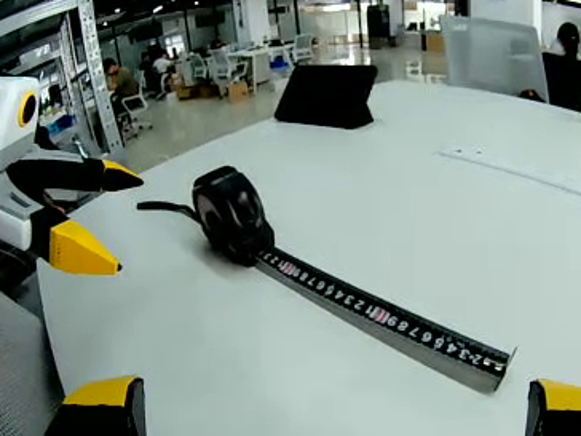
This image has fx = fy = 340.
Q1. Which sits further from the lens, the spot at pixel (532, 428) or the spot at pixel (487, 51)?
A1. spot at pixel (487, 51)

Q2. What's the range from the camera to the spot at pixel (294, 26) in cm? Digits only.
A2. 518.8

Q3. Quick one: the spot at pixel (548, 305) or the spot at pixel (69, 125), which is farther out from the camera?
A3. spot at pixel (69, 125)

